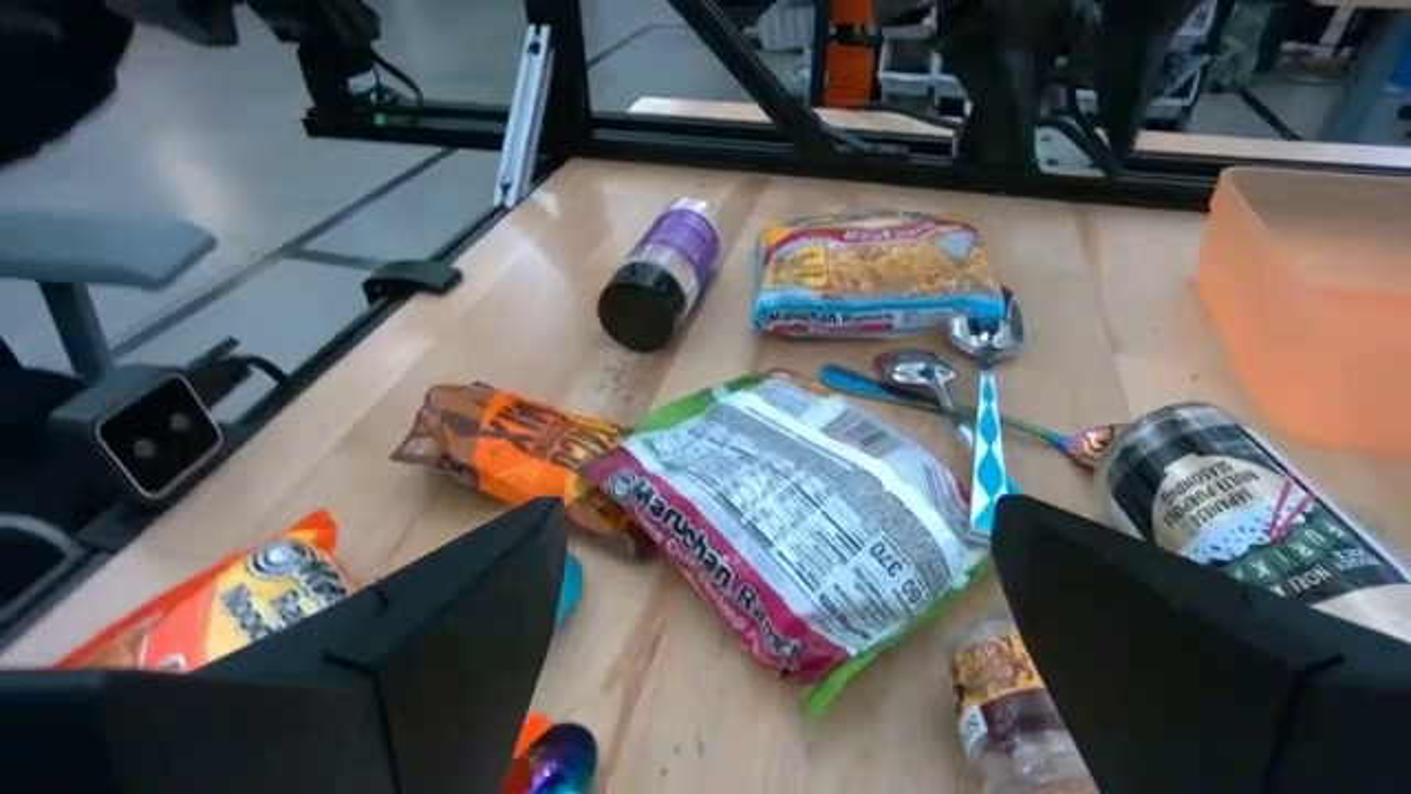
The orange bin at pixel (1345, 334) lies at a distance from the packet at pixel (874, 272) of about 20 centimeters.
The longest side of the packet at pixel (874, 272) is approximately 12 centimeters.
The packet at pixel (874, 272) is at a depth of 38 centimeters.
